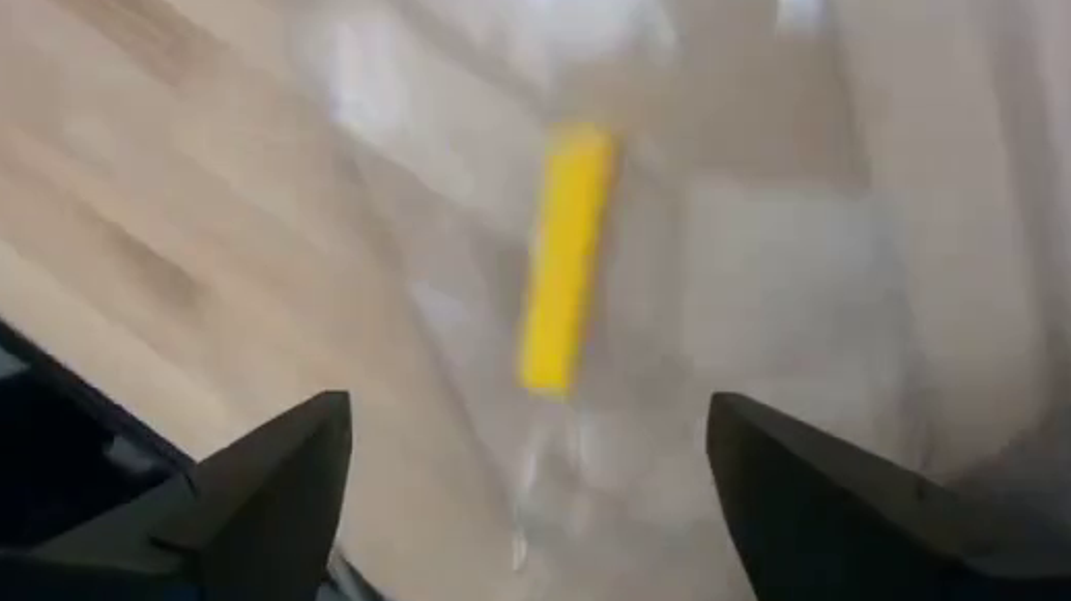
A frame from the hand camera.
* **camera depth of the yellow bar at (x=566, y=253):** 8.1 in
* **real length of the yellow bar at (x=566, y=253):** 3.4 in
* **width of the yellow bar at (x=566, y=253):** 0.7 in
